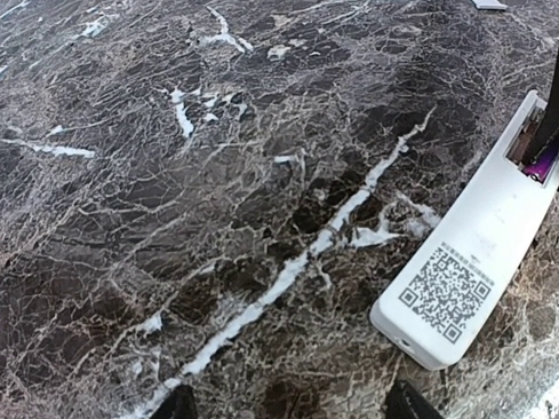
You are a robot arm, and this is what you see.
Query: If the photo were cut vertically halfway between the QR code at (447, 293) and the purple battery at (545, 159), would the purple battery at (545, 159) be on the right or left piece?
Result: right
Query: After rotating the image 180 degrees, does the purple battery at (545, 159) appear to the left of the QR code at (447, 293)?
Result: yes
